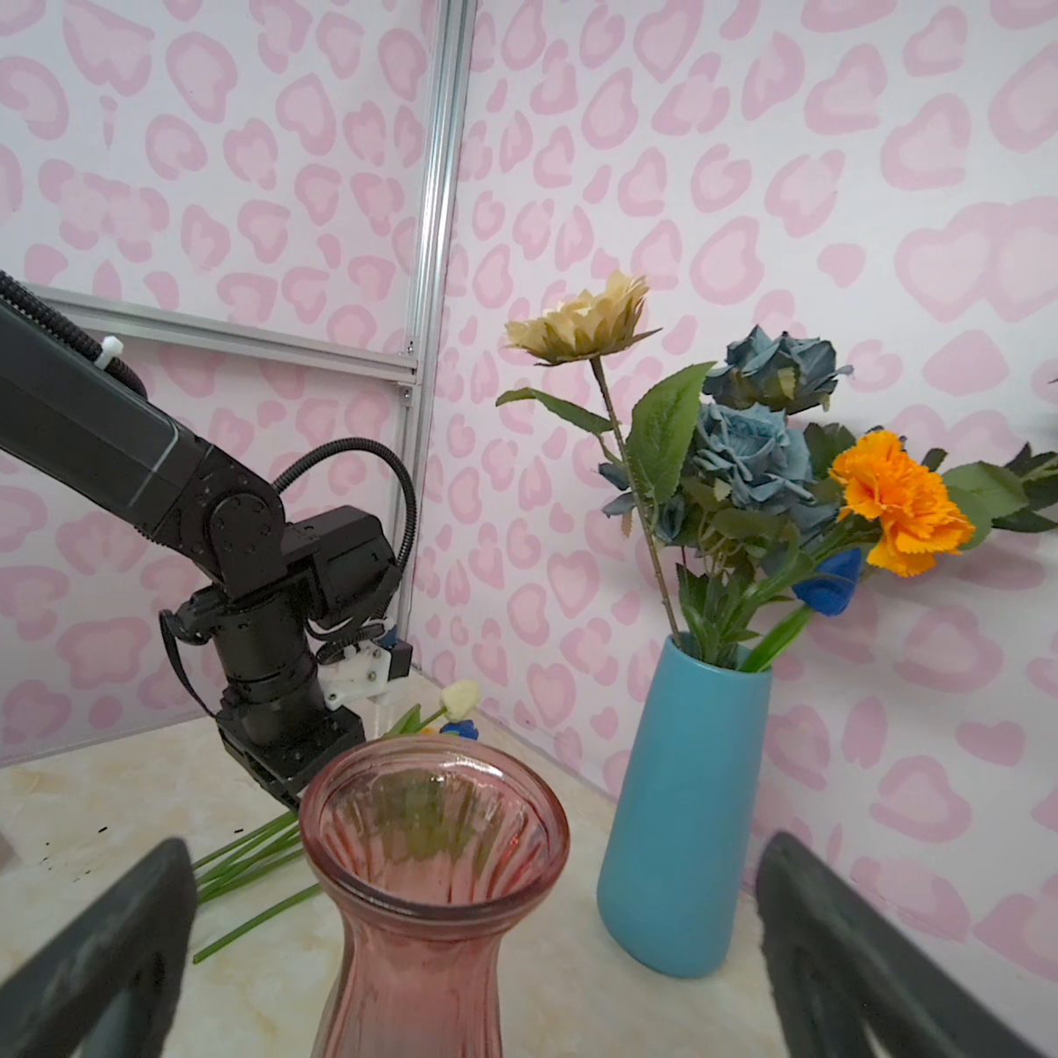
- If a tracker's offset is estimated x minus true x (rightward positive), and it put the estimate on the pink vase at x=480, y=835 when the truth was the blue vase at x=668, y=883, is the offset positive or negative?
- negative
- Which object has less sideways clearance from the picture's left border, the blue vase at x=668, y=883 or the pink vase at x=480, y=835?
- the pink vase
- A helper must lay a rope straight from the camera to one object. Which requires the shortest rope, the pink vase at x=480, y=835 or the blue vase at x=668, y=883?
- the pink vase
